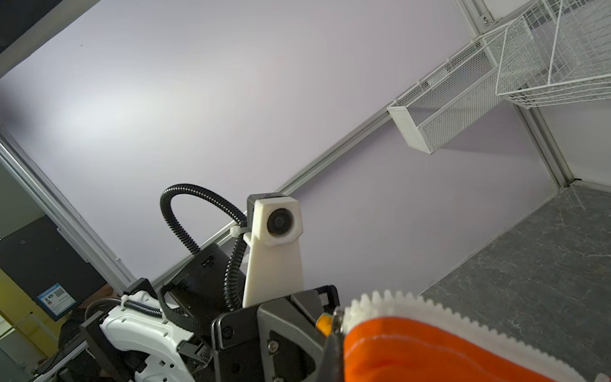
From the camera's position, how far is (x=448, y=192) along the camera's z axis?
2.292 feet

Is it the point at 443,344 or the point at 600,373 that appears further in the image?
the point at 600,373

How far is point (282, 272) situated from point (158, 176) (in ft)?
1.939

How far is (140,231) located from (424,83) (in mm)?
740

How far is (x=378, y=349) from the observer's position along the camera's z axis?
0.242ft

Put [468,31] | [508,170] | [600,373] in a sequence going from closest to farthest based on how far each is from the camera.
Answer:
1. [600,373]
2. [468,31]
3. [508,170]

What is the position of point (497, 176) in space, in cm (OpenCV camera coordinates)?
(48.6, -3.4, 68.3)

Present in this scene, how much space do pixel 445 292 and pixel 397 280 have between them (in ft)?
0.449

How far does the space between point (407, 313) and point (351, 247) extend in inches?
26.38

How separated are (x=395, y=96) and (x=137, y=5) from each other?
59.2cm

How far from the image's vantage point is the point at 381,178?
705 mm

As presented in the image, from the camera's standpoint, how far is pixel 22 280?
831 millimetres

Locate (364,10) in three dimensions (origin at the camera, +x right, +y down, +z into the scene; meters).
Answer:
(0.136, -0.380, 0.637)

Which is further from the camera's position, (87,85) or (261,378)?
(87,85)

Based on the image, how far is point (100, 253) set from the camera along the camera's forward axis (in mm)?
762

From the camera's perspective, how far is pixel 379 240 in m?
0.730

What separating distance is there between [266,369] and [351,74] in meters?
0.599

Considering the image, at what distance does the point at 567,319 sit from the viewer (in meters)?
0.404

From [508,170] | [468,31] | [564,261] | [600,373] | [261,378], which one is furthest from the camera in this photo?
[508,170]

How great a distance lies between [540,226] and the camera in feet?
1.897

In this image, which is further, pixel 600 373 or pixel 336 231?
pixel 336 231

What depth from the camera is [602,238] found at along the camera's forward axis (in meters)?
0.456

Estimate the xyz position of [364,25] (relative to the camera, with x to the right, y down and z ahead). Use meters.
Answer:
(0.135, -0.352, 0.643)
